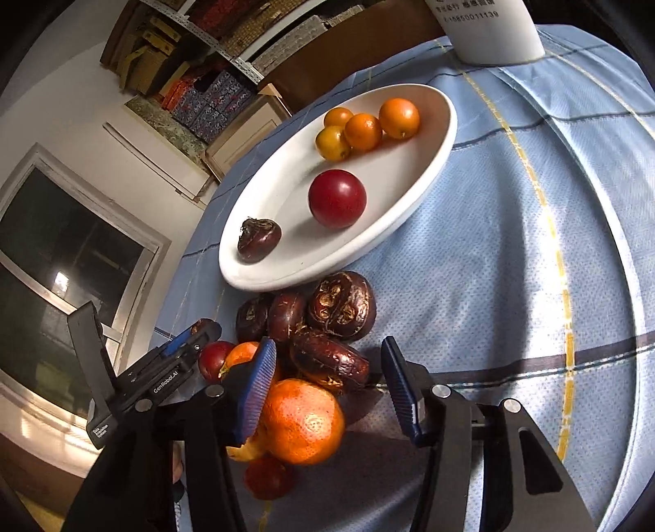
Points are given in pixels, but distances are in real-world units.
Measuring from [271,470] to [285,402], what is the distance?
0.053 m

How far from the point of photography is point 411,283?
0.136 meters

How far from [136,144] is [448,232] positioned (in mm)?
1623

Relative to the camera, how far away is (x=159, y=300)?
107.3 cm

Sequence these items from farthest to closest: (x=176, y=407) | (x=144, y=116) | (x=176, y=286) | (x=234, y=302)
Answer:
(x=144, y=116) > (x=176, y=286) > (x=234, y=302) > (x=176, y=407)

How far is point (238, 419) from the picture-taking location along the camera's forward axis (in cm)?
6.7

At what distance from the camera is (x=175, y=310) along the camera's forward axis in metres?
0.386

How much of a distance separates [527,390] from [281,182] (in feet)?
1.038

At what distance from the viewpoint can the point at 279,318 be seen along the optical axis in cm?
14.1

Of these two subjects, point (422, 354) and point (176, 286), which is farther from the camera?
point (176, 286)

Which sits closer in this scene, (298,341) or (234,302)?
(298,341)

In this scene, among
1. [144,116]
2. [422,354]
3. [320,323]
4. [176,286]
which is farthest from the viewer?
[144,116]

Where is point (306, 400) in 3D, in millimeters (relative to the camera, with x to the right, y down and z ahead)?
(-10, 54, 102)

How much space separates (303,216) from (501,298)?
181 millimetres

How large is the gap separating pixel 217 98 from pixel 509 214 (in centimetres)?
154.0

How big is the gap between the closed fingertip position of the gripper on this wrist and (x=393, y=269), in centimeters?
5.9

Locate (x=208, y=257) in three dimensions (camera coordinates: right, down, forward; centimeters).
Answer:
(-20.0, -3.6, 38.4)

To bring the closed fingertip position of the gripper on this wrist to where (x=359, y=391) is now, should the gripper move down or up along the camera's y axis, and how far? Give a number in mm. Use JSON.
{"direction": "down", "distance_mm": 23}

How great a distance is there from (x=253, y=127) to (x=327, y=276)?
1.259 metres

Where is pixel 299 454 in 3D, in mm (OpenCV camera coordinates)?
(-13, 79, 93)

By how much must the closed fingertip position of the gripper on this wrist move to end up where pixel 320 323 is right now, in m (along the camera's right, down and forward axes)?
(-0.006, -0.012, 0.009)

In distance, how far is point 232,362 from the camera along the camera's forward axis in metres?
0.145

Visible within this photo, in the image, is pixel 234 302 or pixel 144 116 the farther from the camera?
pixel 144 116

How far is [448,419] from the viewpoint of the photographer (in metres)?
0.060

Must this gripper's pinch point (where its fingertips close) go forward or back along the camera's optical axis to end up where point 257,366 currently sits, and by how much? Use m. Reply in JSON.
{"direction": "back", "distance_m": 0.034}

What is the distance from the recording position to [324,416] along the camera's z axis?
0.327ft

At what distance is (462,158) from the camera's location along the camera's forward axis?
15.1cm
